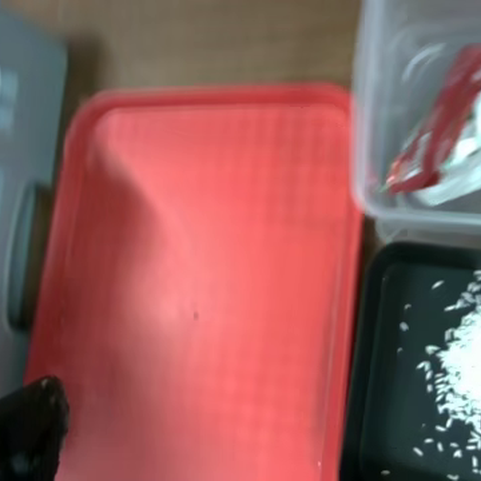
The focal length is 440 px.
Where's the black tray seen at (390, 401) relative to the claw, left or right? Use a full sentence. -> Aligning the TCP with the black tray requires a shift to the right.
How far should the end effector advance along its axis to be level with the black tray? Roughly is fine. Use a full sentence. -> The gripper's remaining advance to be level with the black tray is 172 millimetres.
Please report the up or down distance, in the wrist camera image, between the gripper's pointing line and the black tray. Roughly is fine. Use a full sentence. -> The TCP, moving up or down in the tool frame to center on the black tray, needs to go 172 millimetres down.
